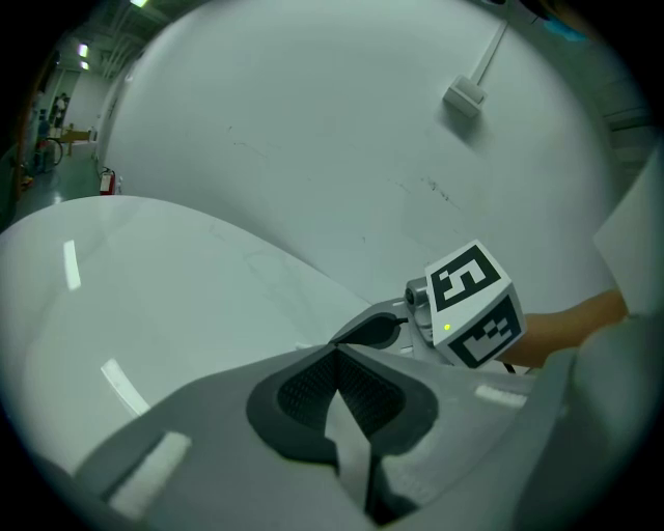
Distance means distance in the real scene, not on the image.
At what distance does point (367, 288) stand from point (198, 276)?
33.9cm

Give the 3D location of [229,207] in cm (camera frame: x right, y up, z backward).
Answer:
(-29.4, 17.2, -38.3)

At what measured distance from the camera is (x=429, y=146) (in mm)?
261

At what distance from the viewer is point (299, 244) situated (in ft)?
1.243

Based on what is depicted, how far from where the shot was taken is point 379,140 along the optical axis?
0.911ft

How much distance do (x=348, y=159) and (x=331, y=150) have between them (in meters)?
0.043

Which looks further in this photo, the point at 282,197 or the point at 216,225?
the point at 282,197

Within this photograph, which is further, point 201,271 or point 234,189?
point 234,189

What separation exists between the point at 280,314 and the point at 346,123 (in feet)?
1.336

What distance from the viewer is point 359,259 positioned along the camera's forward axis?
1.194 ft

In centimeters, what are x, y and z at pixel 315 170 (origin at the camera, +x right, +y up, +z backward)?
(-3.9, 22.2, -32.1)

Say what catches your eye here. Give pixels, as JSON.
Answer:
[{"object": "small box", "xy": [464, 95]}]

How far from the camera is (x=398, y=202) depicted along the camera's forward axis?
312mm

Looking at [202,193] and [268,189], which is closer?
[268,189]

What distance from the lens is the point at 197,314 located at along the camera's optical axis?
5.20 inches

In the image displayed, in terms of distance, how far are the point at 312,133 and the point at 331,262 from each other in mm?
314

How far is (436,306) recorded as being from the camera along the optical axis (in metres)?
0.105

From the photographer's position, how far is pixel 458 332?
3.03 inches
